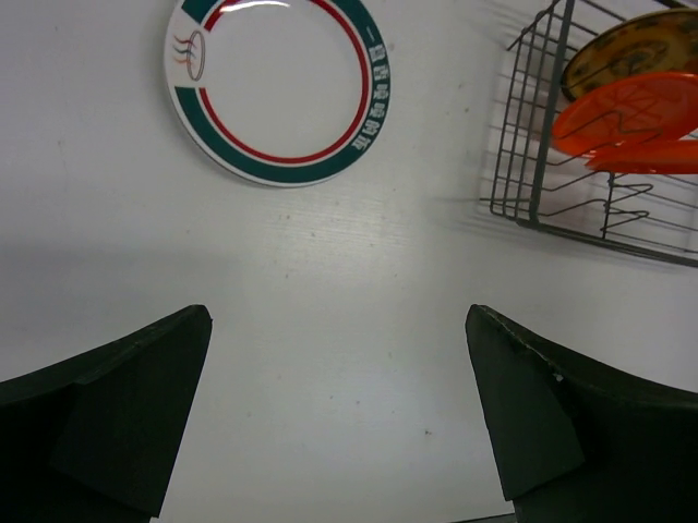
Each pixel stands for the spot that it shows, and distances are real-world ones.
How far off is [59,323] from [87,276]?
0.151 feet

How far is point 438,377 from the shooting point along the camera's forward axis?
0.489 meters

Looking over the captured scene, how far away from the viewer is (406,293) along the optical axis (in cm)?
46.6

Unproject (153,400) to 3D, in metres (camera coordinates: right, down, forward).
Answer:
(-0.051, 0.034, 0.109)

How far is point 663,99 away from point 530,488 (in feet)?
1.478

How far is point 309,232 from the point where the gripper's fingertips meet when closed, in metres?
0.283

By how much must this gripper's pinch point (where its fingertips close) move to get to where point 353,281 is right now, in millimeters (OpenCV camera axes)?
(8, -1, 296)

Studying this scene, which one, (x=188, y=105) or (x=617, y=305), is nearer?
(x=188, y=105)

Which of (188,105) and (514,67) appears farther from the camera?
(514,67)

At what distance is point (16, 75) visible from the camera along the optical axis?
1.099ft

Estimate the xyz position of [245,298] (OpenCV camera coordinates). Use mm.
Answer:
(-102, 30, 411)

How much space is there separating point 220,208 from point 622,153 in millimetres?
399

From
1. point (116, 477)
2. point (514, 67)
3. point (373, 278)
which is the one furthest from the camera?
point (514, 67)

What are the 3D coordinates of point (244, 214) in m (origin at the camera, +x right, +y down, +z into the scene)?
(-0.101, -0.050, 0.404)

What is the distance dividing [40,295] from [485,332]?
14.84 inches

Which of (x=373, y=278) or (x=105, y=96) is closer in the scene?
(x=105, y=96)

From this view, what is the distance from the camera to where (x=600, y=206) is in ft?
1.795

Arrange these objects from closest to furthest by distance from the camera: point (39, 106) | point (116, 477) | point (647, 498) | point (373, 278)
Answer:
point (647, 498) < point (116, 477) < point (39, 106) < point (373, 278)

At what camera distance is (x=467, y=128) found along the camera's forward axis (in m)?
0.474

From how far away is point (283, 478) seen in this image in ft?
1.442

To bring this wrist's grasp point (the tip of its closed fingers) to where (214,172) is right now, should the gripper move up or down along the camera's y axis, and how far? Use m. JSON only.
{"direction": "up", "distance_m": 0.104}

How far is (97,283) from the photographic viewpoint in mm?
368

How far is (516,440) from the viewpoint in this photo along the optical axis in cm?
10.5

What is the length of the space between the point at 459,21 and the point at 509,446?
47.7 centimetres

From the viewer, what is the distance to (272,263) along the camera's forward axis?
0.416 m

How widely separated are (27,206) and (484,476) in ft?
1.840

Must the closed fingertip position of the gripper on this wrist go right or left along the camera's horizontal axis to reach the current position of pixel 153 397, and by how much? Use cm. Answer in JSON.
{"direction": "left", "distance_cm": 4.5}
